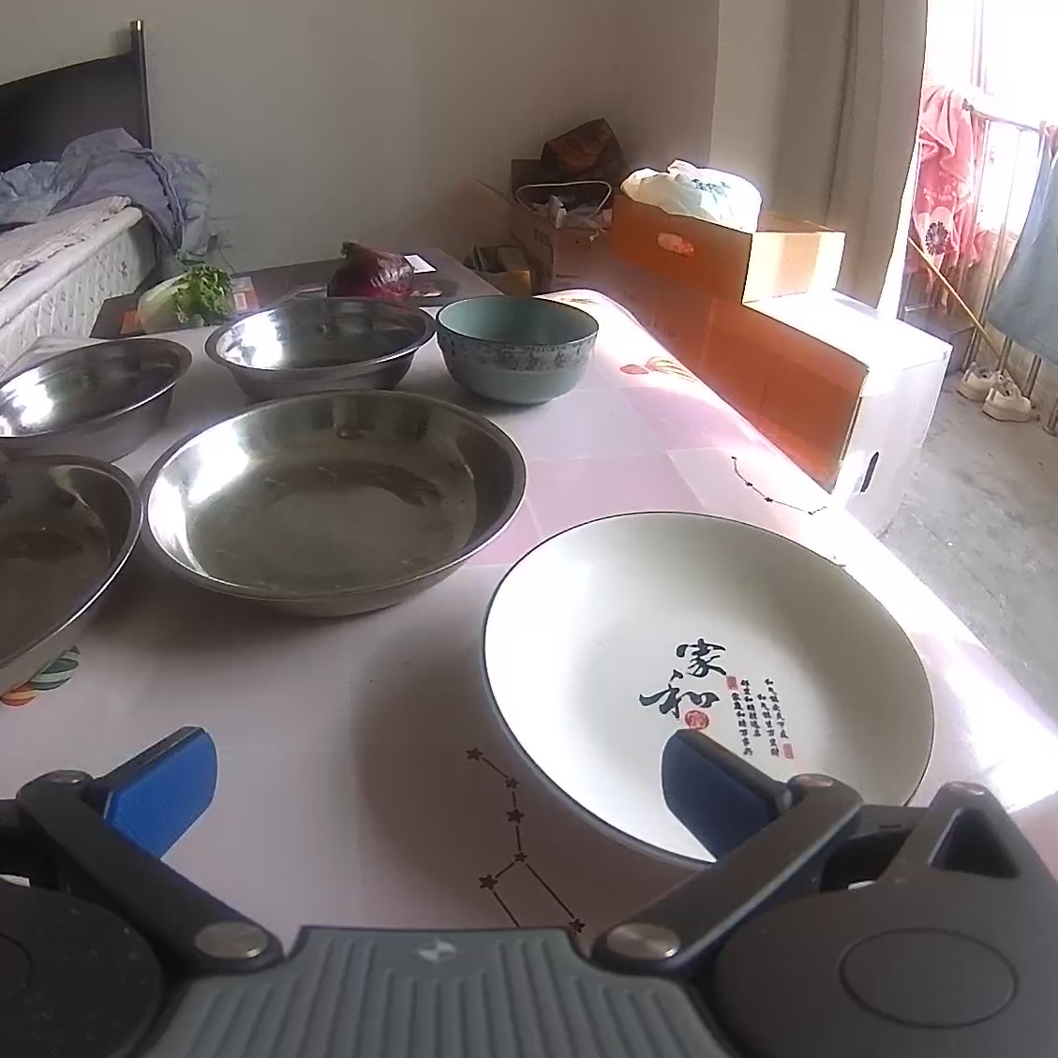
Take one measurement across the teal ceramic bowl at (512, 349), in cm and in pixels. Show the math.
True span ≈ 10.0 cm
Opposite edges: (441, 350), (592, 350)
Span in the image = 592 - 441 = 151 px
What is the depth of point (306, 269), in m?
0.976
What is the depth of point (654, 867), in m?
0.215
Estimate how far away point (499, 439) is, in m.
0.369
